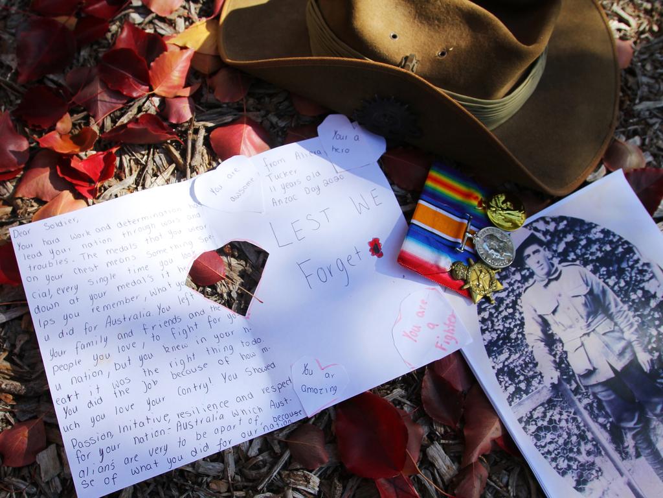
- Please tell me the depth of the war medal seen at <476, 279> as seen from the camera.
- 52.9cm
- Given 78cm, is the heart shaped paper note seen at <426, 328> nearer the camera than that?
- yes
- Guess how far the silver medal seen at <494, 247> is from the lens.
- 53.8cm
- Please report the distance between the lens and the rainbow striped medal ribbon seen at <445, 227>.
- 53.7cm
